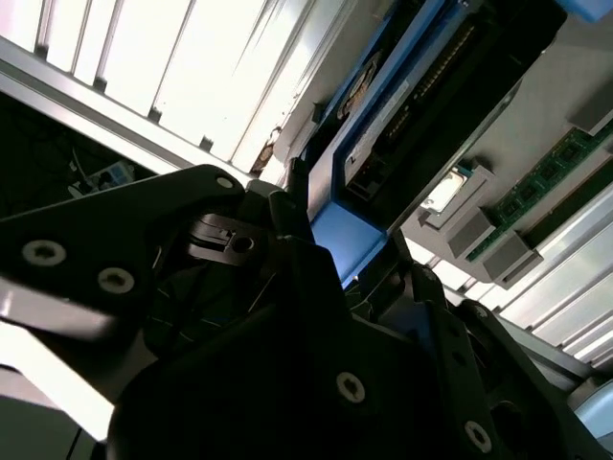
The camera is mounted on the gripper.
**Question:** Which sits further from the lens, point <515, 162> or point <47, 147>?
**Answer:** Point <47, 147>

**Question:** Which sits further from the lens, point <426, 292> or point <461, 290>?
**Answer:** Point <461, 290>

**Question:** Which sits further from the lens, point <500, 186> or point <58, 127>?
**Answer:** Point <58, 127>

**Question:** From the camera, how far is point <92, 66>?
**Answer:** ~9.8in

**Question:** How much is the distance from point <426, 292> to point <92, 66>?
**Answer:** ~10.1in

